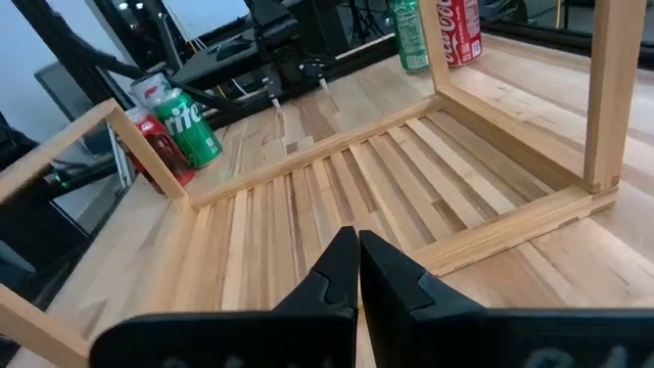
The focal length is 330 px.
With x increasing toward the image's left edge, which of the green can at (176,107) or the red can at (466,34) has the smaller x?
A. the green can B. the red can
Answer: B
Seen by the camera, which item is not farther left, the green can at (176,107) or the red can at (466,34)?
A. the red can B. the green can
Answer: A
